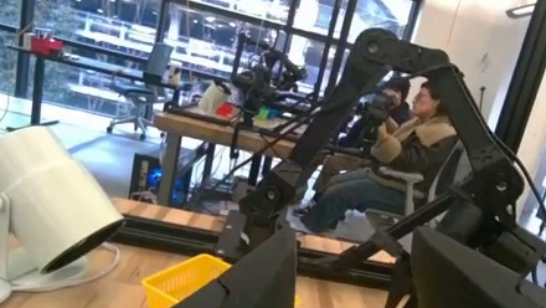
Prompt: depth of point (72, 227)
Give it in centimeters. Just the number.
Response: 48

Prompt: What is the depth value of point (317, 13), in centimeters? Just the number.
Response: 382

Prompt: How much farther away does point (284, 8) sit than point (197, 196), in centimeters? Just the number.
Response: 110

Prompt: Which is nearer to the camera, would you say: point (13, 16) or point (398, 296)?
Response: point (398, 296)

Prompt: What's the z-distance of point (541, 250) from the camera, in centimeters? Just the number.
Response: 49

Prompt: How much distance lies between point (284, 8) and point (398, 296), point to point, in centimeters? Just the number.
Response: 373

